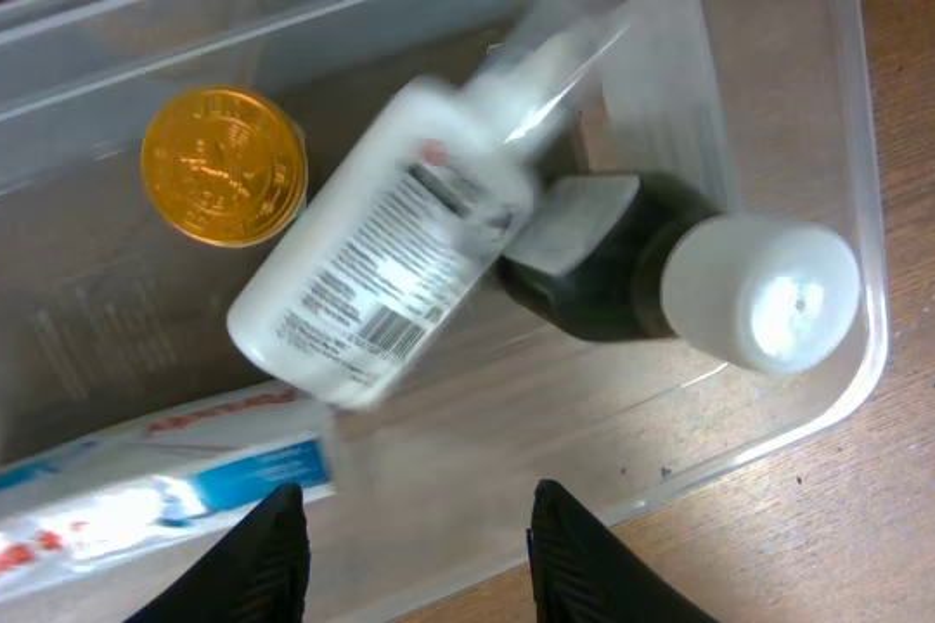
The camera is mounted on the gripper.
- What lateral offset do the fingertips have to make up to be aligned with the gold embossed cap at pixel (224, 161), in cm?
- Estimate: 4.9 cm to the left.
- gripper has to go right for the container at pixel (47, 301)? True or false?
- False
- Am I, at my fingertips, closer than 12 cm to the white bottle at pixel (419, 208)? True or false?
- True
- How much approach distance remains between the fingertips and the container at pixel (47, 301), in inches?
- 3.9 in from the fingertips.
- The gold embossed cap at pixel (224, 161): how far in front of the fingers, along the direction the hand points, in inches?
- About 2.8 in along the axis.
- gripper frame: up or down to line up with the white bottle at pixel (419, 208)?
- It's up in the gripper's frame.
